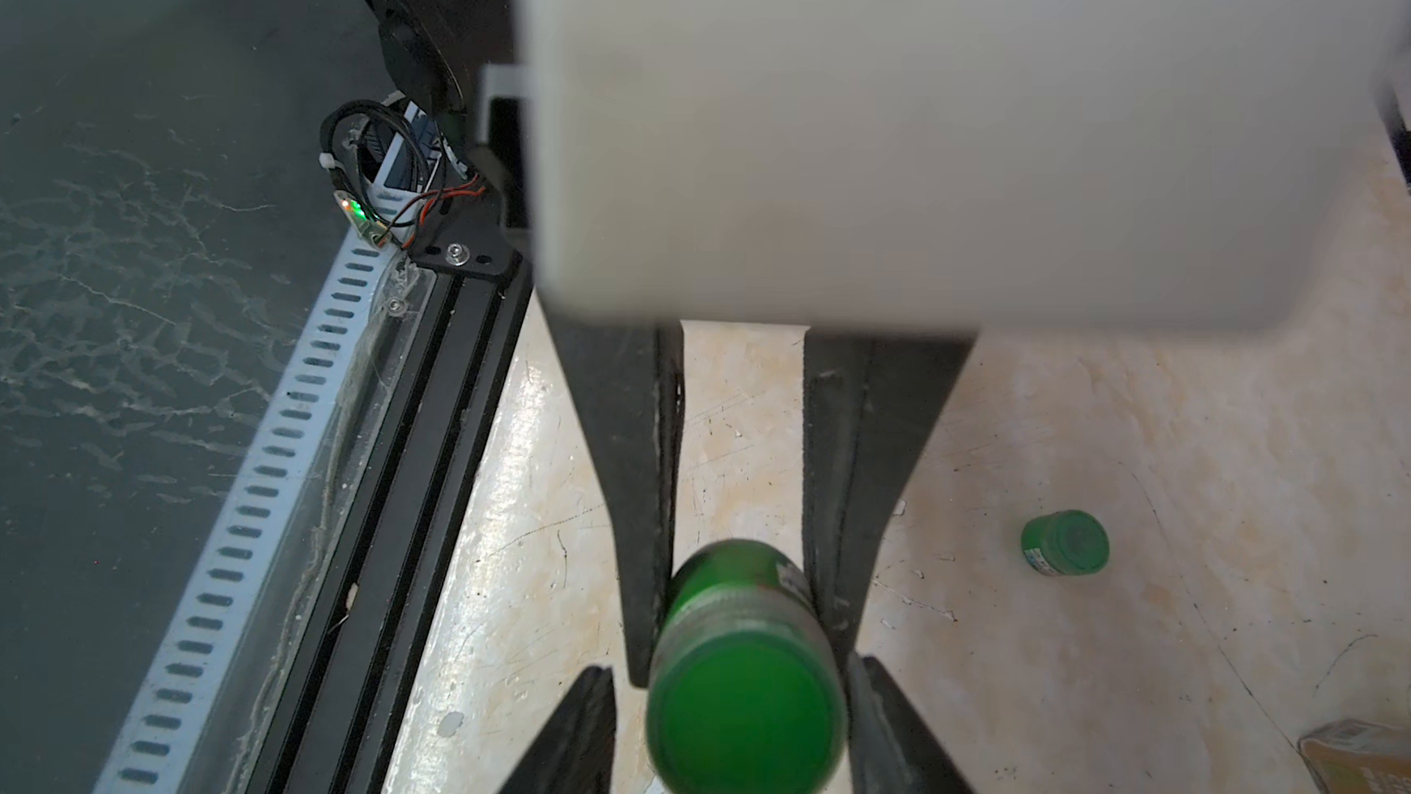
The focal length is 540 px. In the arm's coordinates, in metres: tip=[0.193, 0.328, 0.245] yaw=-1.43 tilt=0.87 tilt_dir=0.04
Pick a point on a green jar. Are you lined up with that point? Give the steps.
Green jar: pixel (748, 718)
Where the gripper would land if lowered vertically: (730, 692)
Error right in the picture ≈ 0.003 m
Error up in the picture ≈ -0.003 m
Picture right, in the arm's axes = (cos(yaw), sin(yaw)) = (cos(-1.43), sin(-1.43)) = (0.140, -0.990)
Picture up, in the arm's axes = (-sin(yaw), cos(yaw)) = (0.990, 0.140)
Move = error right × picture right + error up × picture up = 0.003 × (0.140, -0.990) + (-0.003) × (0.990, 0.140) = (-0.003, -0.003) m
New position = tip + move = (0.193, 0.328) + (-0.003, -0.003) = (0.190, 0.325) m
Length of the move = √((-0.003)² + (-0.003)²) = 0.004 m
Lined up (within 0.02 m)? 0.004 < 0.02, so yes
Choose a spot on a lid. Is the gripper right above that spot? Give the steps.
Lid: pixel (1078, 536)
Where the gripper would land if lowered vertically: (730, 692)
Error right in the picture ≈ 0.223 m
Error up in the picture ≈ 0.055 m
Picture right, in the arm's axes = (cos(yaw), sin(yaw)) = (cos(-1.43), sin(-1.43)) = (0.140, -0.990)
Picture up, in the arm's axes = (-sin(yaw), cos(yaw)) = (0.990, 0.140)
Move = error right × picture right + error up × picture up = 0.223 × (0.140, -0.990) + 0.055 × (0.990, 0.140) = (0.086, -0.213) m
New position = tip + move = (0.193, 0.328) + (0.086, -0.213) = (0.279, 0.115) m
Length of the move = √(0.086² + (-0.213)²) = 0.230 m
Lined up (within 0.02 m)? 0.230 ≥ 0.02, so no
